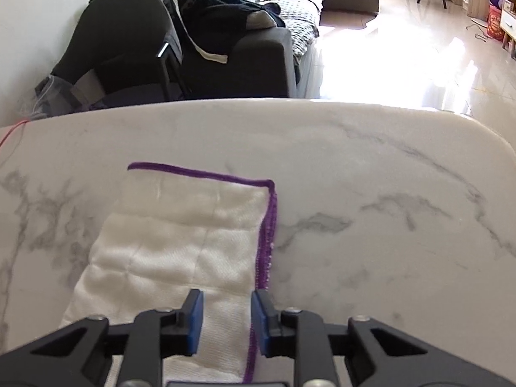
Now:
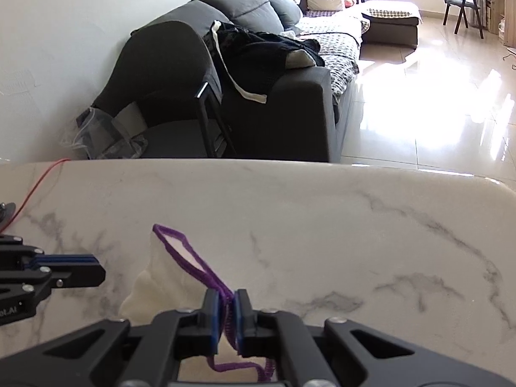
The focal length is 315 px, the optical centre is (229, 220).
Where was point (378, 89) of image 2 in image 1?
[339, 52]
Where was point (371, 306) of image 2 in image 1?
[359, 224]
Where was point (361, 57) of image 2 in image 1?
[321, 23]
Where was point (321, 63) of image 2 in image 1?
[282, 25]
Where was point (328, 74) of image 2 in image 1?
[289, 35]
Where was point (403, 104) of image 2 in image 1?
[364, 67]
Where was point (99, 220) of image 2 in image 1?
[65, 170]
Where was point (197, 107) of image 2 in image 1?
[158, 67]
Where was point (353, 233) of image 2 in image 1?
[332, 158]
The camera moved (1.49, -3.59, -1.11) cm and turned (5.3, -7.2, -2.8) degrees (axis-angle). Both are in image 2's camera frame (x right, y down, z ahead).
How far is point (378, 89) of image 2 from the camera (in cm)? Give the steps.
In image 1: (339, 52)
Lens distortion: too large to triangulate
Depth ≈ 184.5 cm
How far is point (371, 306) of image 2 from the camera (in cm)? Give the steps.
In image 1: (359, 224)
Lens distortion: too large to triangulate
Depth ≈ 21.0 cm
